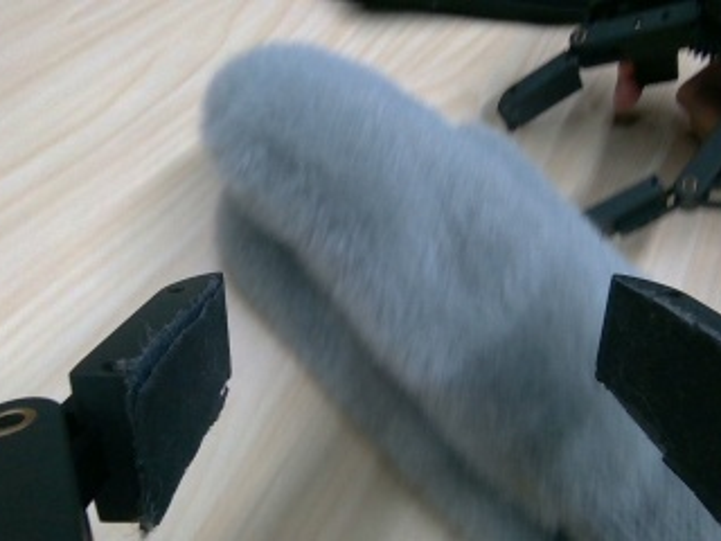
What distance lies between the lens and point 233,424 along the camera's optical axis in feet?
0.540

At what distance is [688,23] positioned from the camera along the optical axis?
194 millimetres

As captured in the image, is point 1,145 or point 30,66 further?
point 30,66

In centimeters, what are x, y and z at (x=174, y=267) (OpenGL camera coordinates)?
(-7.1, 0.1, -18.9)

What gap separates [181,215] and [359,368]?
96mm

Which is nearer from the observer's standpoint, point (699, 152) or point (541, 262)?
point (541, 262)

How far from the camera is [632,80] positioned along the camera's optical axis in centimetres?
24.5

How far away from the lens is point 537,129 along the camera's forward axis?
255 millimetres

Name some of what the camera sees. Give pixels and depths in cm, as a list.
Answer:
- mitten [424, 258]: 14.4 cm

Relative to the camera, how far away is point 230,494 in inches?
6.09

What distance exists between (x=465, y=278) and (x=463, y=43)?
0.195 metres

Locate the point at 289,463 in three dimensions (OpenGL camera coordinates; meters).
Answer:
(-0.023, -0.063, -0.161)

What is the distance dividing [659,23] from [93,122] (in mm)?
247

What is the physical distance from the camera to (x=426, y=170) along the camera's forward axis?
14.6 centimetres

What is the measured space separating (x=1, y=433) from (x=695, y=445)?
0.315ft

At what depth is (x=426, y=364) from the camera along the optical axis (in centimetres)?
14.5

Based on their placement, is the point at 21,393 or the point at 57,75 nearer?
the point at 21,393

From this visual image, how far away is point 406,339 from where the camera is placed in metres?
0.146
